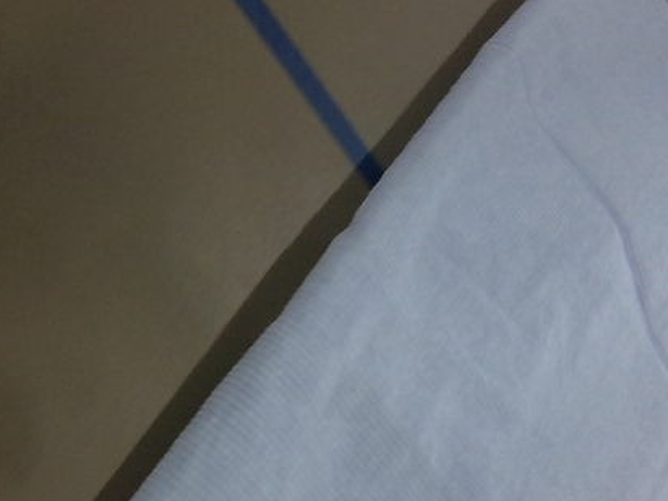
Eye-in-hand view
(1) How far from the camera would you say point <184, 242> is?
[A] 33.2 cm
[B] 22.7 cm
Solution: B
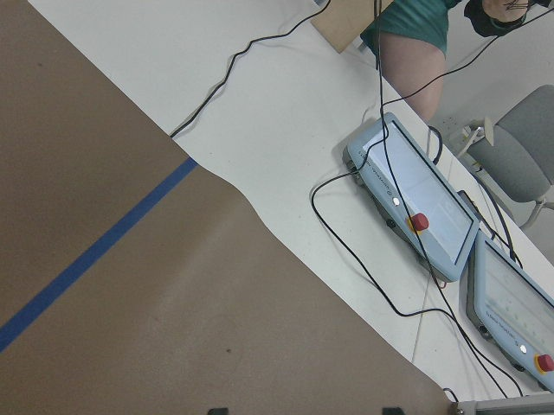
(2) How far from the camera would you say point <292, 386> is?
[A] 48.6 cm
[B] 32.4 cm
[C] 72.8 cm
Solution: B
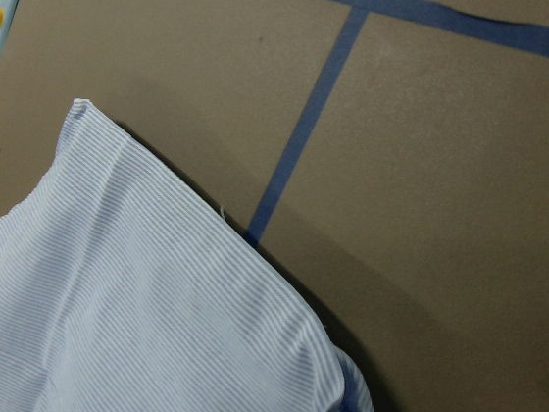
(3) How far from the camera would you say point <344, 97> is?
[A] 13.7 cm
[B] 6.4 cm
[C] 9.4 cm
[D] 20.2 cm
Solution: D
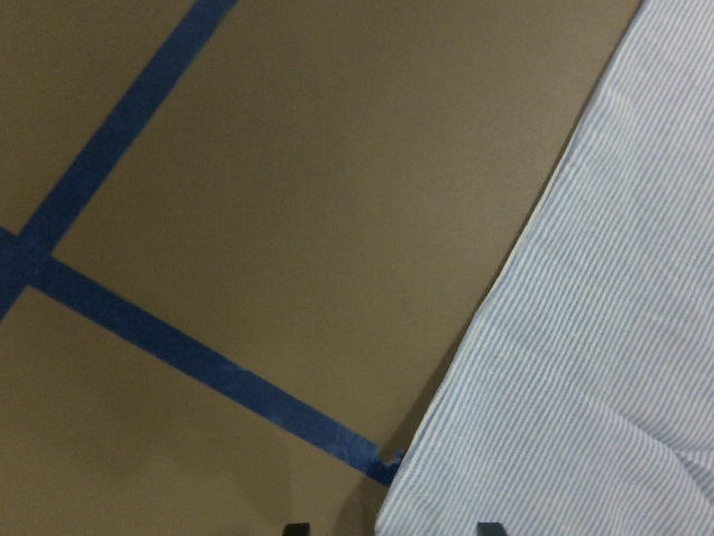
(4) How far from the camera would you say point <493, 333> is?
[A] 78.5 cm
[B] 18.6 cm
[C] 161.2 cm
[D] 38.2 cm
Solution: B
